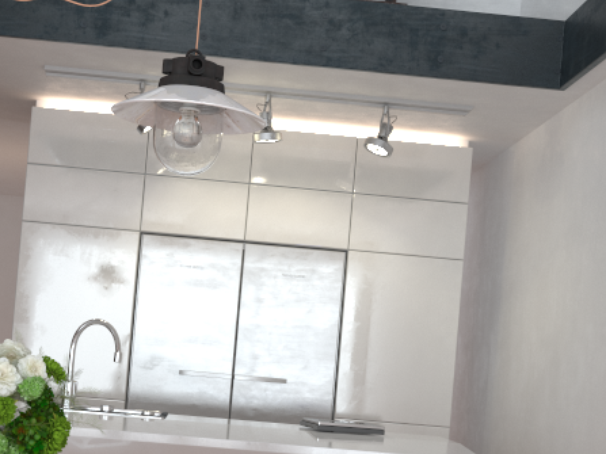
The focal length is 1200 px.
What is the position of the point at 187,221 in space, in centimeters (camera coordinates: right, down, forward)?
(-62, -3, 651)

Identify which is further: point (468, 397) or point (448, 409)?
point (468, 397)

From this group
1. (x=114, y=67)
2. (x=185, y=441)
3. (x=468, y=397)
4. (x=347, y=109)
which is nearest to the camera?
(x=185, y=441)

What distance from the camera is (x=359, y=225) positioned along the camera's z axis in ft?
21.6

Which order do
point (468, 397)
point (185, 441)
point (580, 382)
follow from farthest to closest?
1. point (468, 397)
2. point (580, 382)
3. point (185, 441)

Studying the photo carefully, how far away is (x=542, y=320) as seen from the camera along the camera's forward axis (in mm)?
5818

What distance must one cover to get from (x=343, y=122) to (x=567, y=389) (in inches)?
81.0

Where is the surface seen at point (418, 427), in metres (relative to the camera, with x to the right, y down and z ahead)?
(0.63, 1.09, 6.47)

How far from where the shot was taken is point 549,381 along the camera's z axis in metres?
5.58

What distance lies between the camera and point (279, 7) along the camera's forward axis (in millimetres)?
5410

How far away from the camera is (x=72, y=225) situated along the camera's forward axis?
6460 mm

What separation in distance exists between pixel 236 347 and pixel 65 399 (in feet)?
11.9

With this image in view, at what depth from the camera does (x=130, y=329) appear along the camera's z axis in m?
6.42

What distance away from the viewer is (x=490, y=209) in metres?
7.25

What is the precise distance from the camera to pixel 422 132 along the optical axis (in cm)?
668

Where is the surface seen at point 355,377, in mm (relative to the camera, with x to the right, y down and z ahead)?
(287, 815, 6478)

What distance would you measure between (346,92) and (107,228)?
1.54 meters

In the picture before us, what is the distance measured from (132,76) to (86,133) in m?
0.78

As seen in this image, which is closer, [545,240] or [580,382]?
[580,382]

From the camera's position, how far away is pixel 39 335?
6380 mm

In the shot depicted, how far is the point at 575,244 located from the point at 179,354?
222 centimetres

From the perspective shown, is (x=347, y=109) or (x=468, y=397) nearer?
(x=347, y=109)

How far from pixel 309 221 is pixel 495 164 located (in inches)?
52.7
